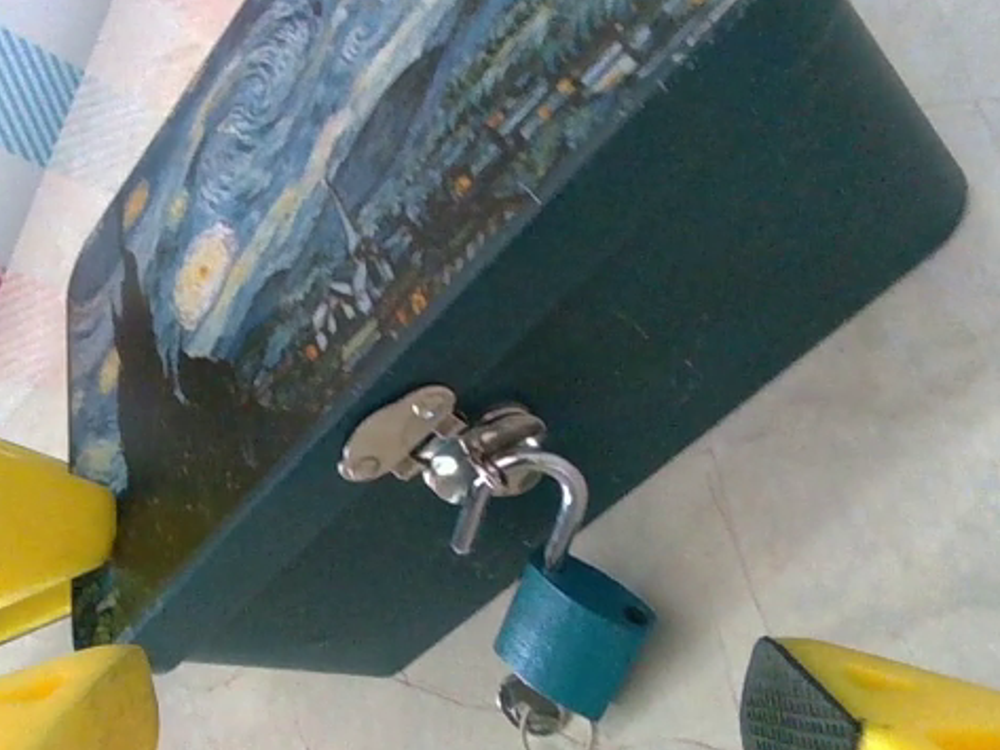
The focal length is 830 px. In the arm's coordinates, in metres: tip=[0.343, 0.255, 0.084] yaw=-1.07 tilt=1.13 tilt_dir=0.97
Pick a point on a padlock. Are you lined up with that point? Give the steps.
Padlock: pixel (573, 630)
Spot straight below the gripper: (745, 722)
Gap right in the image ≈ -0.018 m
Gap up in the image ≈ 0.015 m
Image right, in the arm's axes = (cos(yaw), sin(yaw)) = (cos(-1.07), sin(-1.07)) = (0.480, -0.877)
Image up, in the arm's axes = (-sin(yaw), cos(yaw)) = (0.877, 0.480)
Move = gap right × image right + gap up × image up = -0.018 × (0.480, -0.877) + 0.015 × (0.877, 0.480) = (0.005, 0.023) m
Goal = tip + move = (0.343, 0.255) + (0.005, 0.023) = (0.348, 0.278) m
Length of the move = √(0.005² + 0.023²) = 0.024 m
Lined up (within 0.02 m)? 0.024 ≥ 0.02, so no
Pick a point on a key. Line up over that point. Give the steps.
Key: pixel (535, 725)
Spot straight below the gripper: (745, 722)
Gap right in the image ≈ -0.042 m
Gap up in the image ≈ 0.002 m
Image right, in the arm's axes = (cos(yaw), sin(yaw)) = (cos(-1.07), sin(-1.07)) = (0.480, -0.877)
Image up, in the arm's axes = (-sin(yaw), cos(yaw)) = (0.877, 0.480)
Move = gap right × image right + gap up × image up = -0.042 × (0.480, -0.877) + 0.002 × (0.877, 0.480) = (-0.018, 0.038) m
Goal = tip + move = (0.343, 0.255) + (-0.018, 0.038) = (0.325, 0.293) m
Length of the move = √((-0.018)² + 0.038²) = 0.042 m
Already lined up (within 0.02 m)? 0.042 ≥ 0.02, so no
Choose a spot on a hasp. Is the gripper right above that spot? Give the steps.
Hasp: pixel (406, 444)
Spot straight below the gripper: (745, 722)
Gap right in the image ≈ -0.017 m
Gap up in the image ≈ 0.037 m
Image right, in the arm's axes = (cos(yaw), sin(yaw)) = (cos(-1.07), sin(-1.07)) = (0.480, -0.877)
Image up, in the arm's axes = (-sin(yaw), cos(yaw)) = (0.877, 0.480)
Move = gap right × image right + gap up × image up = -0.017 × (0.480, -0.877) + 0.037 × (0.877, 0.480) = (0.024, 0.033) m
Goal = tip + move = (0.343, 0.255) + (0.024, 0.033) = (0.367, 0.288) m
Length of the move = √(0.024² + 0.033²) = 0.041 m
Lined up (within 0.02 m)? 0.041 ≥ 0.02, so no
